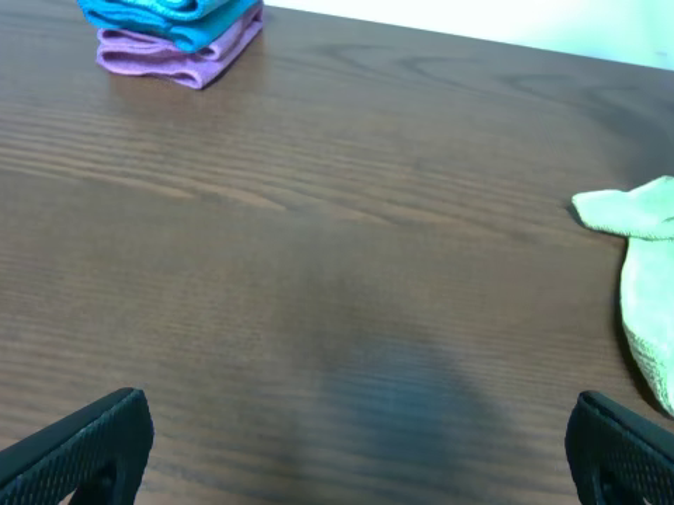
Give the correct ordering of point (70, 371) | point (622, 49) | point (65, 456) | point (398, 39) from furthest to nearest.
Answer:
point (622, 49) → point (398, 39) → point (70, 371) → point (65, 456)

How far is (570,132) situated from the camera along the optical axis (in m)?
0.434

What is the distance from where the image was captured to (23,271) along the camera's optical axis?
0.864ft

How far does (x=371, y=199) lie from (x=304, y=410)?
166 millimetres

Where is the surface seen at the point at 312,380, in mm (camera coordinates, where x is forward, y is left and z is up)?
(236, 12, -66)

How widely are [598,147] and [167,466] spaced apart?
43.5cm

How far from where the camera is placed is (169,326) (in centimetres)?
24.9

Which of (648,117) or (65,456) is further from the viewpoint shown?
(648,117)

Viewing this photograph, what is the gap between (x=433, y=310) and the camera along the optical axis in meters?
0.274

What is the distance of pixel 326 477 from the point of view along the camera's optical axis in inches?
8.09

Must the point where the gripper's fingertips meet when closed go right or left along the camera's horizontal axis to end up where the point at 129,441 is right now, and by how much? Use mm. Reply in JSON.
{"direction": "left", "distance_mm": 43}

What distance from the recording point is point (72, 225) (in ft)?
0.949

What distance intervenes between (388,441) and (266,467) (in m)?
0.059

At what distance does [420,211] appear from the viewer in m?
0.333

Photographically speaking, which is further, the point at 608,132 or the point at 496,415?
the point at 608,132

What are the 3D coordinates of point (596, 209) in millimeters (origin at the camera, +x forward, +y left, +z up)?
(338, -198, 33)

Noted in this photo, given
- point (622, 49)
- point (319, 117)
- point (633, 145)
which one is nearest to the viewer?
point (319, 117)

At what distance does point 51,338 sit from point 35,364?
0.048ft

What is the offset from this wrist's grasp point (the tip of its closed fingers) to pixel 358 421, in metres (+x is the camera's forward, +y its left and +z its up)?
(0.129, -0.008, -0.049)

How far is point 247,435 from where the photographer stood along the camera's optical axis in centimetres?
21.5

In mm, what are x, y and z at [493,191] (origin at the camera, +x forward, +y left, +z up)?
(358, -125, 49)

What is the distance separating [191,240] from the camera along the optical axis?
0.291m

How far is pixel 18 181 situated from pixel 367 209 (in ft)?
0.770

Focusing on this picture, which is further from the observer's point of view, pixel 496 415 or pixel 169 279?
pixel 169 279

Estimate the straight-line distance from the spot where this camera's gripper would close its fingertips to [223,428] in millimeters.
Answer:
142

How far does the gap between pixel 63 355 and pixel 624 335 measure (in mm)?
319

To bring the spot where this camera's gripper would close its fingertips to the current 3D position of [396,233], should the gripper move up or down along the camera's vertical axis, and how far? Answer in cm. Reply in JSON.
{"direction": "up", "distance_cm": 4.7}
